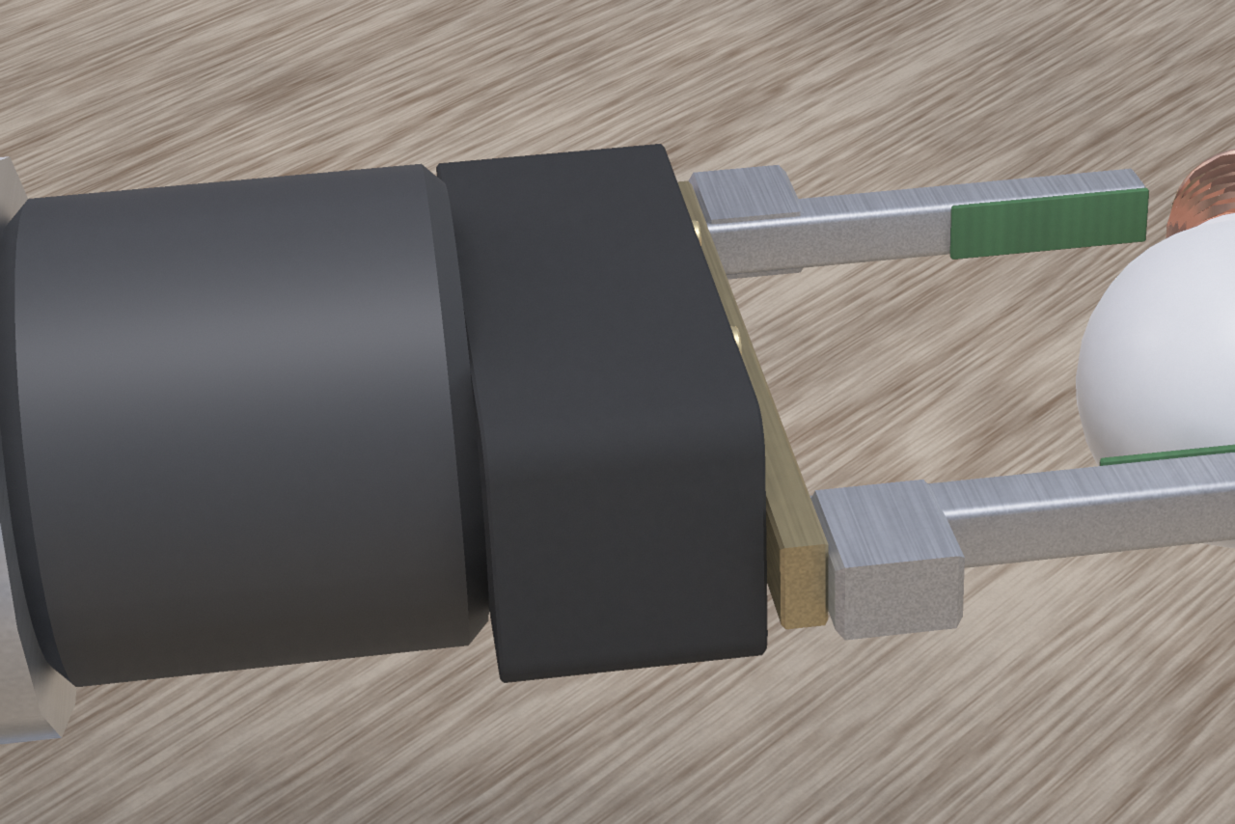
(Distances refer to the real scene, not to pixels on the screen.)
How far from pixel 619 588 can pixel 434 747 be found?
0.21 m

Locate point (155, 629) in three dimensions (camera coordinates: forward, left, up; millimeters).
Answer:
(331, 60, -28)

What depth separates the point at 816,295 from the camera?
674 millimetres

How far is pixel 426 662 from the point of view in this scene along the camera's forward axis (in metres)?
0.55

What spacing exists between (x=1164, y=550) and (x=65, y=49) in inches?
14.78

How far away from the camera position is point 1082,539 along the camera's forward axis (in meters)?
0.32

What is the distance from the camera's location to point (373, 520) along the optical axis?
0.33 m

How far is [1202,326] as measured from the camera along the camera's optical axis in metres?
0.33

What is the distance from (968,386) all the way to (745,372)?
32.8 cm

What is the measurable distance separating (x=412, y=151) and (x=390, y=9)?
91mm

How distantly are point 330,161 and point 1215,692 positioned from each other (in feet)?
1.00

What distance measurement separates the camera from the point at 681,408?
0.31 meters

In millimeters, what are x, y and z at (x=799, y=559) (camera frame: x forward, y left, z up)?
(310, -22, -18)

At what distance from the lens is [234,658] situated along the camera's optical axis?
0.34 meters

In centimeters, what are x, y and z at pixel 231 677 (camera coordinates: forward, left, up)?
(54.1, 8.2, -5.7)

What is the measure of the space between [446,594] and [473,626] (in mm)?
11

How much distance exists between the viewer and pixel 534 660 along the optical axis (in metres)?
0.32

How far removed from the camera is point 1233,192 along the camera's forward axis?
14.94 inches
